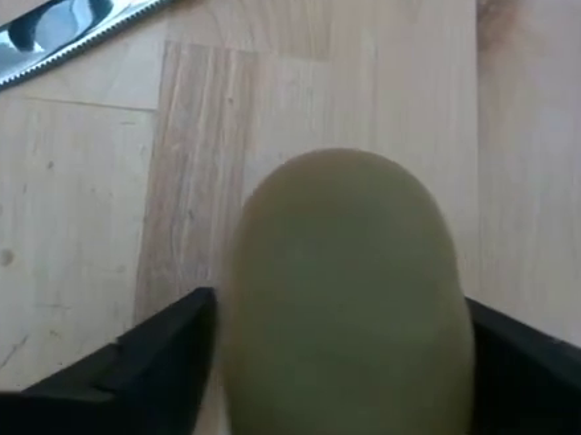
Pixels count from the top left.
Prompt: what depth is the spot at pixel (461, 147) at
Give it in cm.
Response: approximately 12.8 cm

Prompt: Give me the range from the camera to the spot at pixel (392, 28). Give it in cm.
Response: approximately 13.1 cm

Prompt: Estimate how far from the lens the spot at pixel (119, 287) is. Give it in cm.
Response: approximately 10.6 cm

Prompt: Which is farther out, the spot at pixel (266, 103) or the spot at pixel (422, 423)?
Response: the spot at pixel (266, 103)

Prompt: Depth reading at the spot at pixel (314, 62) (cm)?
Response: approximately 12.5 cm

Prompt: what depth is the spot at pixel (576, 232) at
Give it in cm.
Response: approximately 12.9 cm

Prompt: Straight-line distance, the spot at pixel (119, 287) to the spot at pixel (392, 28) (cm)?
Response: approximately 10.8 cm

